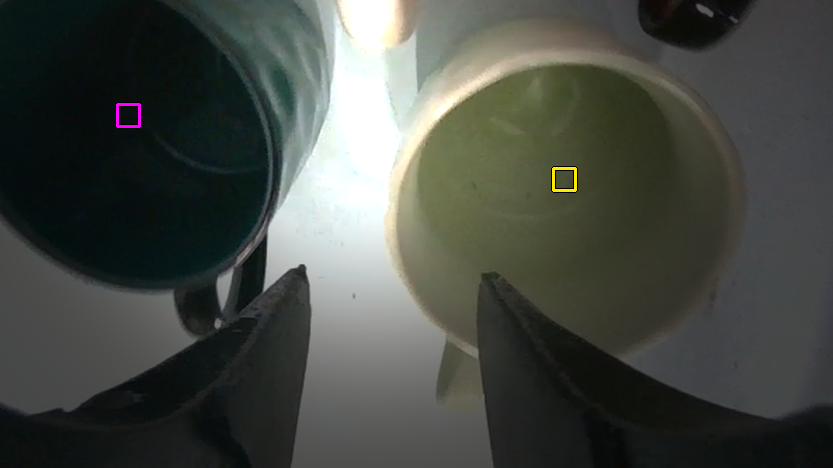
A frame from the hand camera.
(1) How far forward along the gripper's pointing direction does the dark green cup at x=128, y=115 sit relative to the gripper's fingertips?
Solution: 89 mm
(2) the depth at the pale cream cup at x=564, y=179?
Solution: 232 mm
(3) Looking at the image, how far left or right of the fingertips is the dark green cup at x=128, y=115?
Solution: 99 mm to the left
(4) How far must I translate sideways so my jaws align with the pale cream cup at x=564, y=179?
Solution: 65 mm to the right
